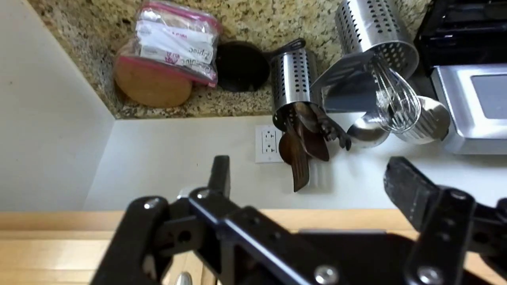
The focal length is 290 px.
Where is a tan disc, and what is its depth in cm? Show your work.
Position in the image: (153, 92)
Opposite edges: (115, 61), (184, 102)
Apparent size = sqrt((184 - 115)**2 + (102 - 61)**2) = 80 px
Real size ~ 18.3 cm
Depth = focal length * real size / apparent size = 290 * 18.3 / 80 = 66.3 cm
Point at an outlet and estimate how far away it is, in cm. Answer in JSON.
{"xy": [268, 144], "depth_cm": 70.4}
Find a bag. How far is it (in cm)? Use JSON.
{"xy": [174, 46], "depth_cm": 60.6}
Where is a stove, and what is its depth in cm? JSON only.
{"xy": [475, 94], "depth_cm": 55.5}
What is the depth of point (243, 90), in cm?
77.8
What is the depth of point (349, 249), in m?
0.088
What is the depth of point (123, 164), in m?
0.714
